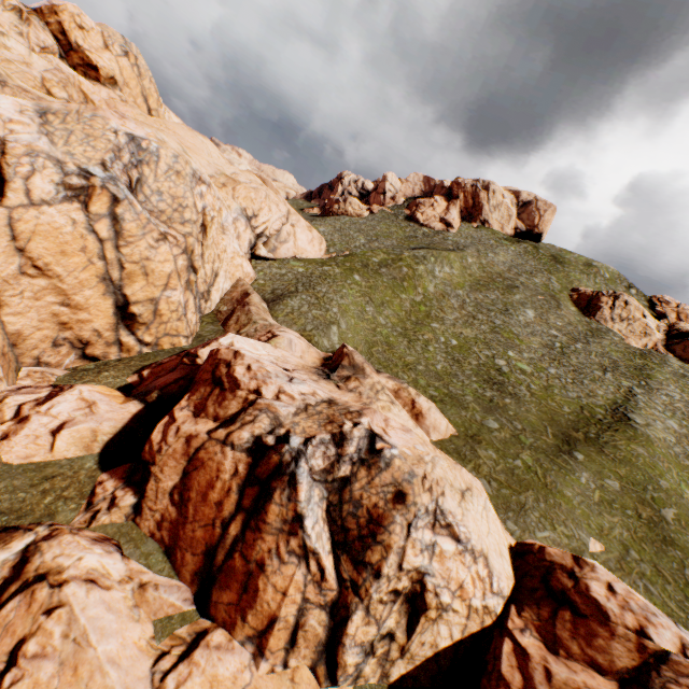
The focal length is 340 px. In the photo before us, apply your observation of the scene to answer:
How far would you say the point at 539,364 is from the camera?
4109cm

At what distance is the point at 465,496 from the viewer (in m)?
14.6

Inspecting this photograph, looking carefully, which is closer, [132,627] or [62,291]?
[132,627]

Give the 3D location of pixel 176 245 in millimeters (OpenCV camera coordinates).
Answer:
(-12211, -7140, 24969)

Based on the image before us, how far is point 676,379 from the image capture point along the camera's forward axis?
43.4m

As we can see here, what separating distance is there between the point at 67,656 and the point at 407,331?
36381 millimetres

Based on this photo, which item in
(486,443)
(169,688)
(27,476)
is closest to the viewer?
(169,688)

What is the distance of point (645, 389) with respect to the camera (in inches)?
1559

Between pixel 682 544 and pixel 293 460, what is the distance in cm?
2539

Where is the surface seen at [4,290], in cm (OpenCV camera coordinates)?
(-1801, -288, 1827)

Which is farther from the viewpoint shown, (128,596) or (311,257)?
(311,257)

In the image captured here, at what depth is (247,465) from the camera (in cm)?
1405

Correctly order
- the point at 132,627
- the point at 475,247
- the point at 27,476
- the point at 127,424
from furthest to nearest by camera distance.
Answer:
the point at 475,247 > the point at 127,424 > the point at 27,476 > the point at 132,627

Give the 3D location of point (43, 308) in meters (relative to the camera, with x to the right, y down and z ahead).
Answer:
(-17.54, -2.10, 20.08)

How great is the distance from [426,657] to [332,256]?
47.4 meters

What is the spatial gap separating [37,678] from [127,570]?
133 inches

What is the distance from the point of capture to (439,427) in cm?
2588

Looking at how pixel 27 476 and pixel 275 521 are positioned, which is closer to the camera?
pixel 275 521

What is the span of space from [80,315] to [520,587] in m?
27.5

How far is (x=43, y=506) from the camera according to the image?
14.2m

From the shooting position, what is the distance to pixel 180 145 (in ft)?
90.8

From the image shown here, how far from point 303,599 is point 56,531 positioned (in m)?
9.43

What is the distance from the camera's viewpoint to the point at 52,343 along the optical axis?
2122 cm
